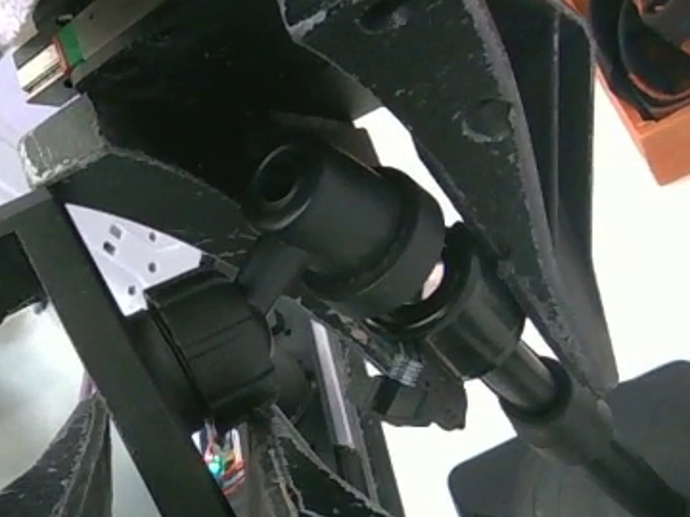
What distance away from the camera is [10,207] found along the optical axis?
0.437ft

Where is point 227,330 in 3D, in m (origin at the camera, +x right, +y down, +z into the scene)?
(-0.019, 0.012, 0.131)

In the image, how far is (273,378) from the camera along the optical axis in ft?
0.444

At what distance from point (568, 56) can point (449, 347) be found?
0.064 meters

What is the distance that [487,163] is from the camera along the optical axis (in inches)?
5.81

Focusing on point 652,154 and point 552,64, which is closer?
point 552,64

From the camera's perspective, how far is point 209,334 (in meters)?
0.130

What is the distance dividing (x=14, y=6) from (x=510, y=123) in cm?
8.5

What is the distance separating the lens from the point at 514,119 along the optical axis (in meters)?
0.142

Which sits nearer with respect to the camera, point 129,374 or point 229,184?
point 129,374

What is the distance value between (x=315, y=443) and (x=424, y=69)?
45.5 cm

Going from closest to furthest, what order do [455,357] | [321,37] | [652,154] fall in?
[321,37] < [455,357] < [652,154]

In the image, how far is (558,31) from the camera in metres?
0.174

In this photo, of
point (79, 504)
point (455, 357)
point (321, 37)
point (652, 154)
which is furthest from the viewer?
point (652, 154)

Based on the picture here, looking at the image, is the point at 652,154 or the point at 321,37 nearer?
the point at 321,37

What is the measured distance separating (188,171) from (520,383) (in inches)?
3.61

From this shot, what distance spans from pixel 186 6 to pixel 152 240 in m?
0.338

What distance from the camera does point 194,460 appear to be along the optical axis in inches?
4.62

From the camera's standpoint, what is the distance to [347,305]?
159 millimetres

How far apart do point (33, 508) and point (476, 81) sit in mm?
90

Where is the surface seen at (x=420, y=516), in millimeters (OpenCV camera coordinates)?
(43, 153, 495)

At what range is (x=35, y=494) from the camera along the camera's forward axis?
0.091 meters

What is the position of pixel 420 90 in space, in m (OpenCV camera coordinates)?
(0.011, -0.025, 0.133)
